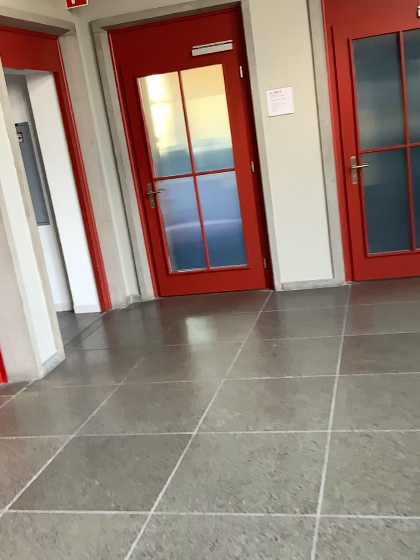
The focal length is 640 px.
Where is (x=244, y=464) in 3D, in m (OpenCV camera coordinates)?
(0.16, 0.84, 2.92)

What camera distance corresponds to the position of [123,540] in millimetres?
2487

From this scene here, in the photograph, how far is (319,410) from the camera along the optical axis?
3.34 meters

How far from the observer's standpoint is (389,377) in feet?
11.9

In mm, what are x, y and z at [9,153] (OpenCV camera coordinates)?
(-1332, -835, 4323)

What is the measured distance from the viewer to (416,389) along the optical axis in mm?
3408

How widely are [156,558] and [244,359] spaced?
1.99 metres

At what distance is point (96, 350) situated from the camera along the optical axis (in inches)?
189

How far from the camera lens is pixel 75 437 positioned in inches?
135

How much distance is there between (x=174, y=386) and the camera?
3948 millimetres

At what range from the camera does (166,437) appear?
329 cm

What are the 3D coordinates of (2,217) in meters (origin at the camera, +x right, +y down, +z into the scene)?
(-1.35, -0.41, 4.24)

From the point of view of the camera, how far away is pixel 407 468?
8.83 feet
